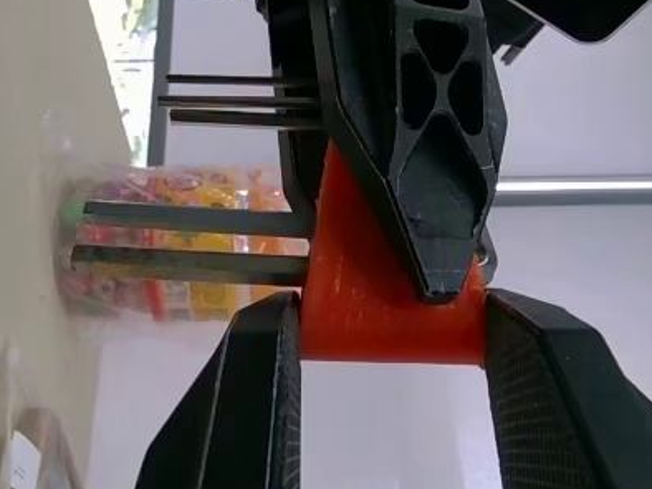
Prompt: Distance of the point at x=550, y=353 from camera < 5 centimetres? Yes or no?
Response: No.

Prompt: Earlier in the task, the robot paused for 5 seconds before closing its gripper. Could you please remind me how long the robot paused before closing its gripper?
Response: The robot paused for 5 seconds before closing its gripper.

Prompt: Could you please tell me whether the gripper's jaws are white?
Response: No, they are black.

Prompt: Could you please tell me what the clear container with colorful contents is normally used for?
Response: It is normally used for storing items while keeping them visible.

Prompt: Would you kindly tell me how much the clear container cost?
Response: Sorry, I can't tell its price.

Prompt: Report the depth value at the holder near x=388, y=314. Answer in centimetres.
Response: 9.9 centimetres.

